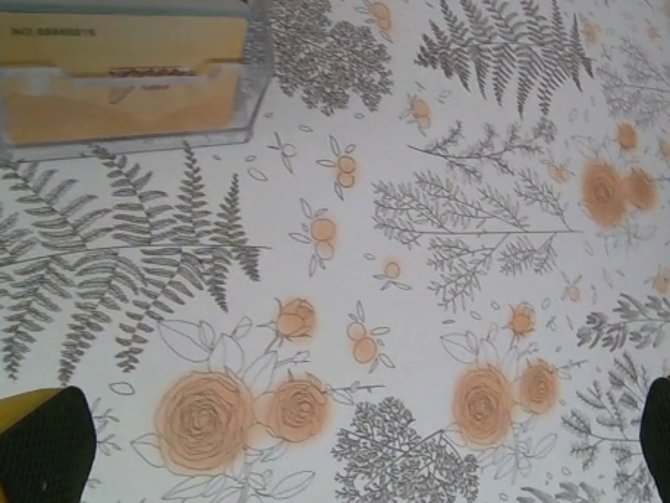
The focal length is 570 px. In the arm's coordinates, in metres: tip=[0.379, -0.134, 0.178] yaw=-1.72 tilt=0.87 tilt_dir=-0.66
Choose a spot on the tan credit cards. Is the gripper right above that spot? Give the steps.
Tan credit cards: pixel (118, 38)
Spot straight below the gripper: (165, 383)
Error right in the image ≈ -0.036 m
Error up in the image ≈ 0.118 m
Image right, in the arm's axes = (cos(yaw), sin(yaw)) = (cos(-1.72), sin(-1.72)) = (-0.149, -0.989)
Image up, in the arm's axes = (-sin(yaw), cos(yaw)) = (0.989, -0.149)
Move = error right × image right + error up × image up = -0.036 × (-0.149, -0.989) + 0.118 × (0.989, -0.149) = (0.122, 0.018) m
New position = tip + move = (0.379, -0.134) + (0.122, 0.018) = (0.501, -0.116) m
Distance to move = √(0.122² + 0.018²) = 0.123 m
Lined up (within 0.02 m)? 0.123 ≥ 0.02, so no
